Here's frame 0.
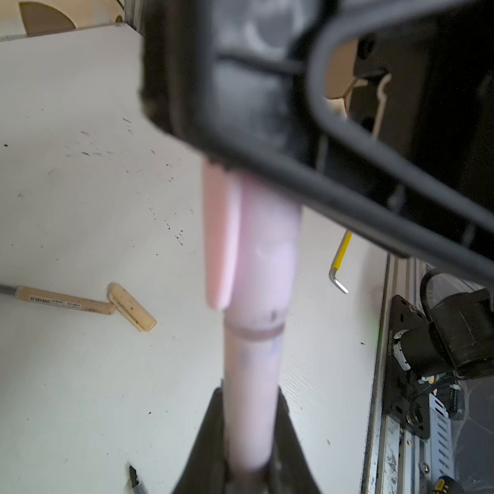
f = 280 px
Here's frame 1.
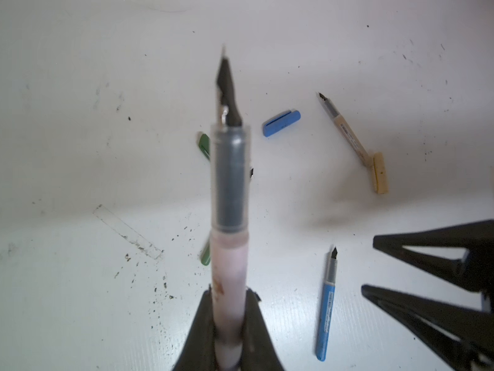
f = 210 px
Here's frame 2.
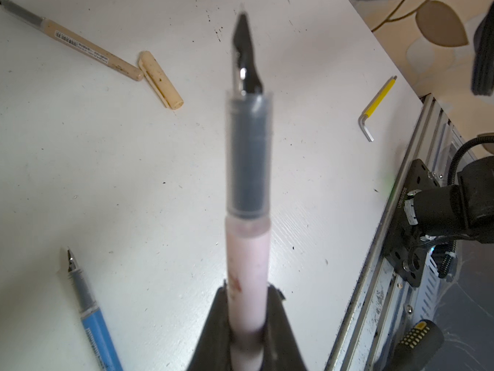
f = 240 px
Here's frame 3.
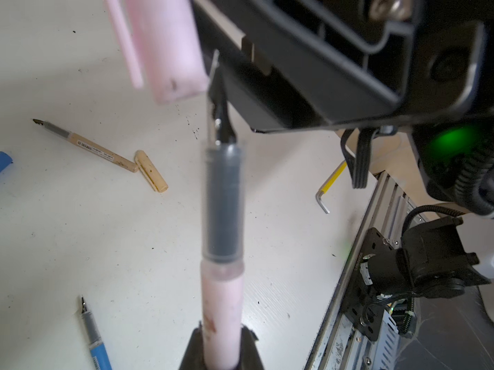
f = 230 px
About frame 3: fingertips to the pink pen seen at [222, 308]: 1.6 inches
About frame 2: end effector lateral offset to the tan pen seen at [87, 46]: 5.4 inches to the left
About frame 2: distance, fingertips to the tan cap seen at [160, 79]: 8.1 inches
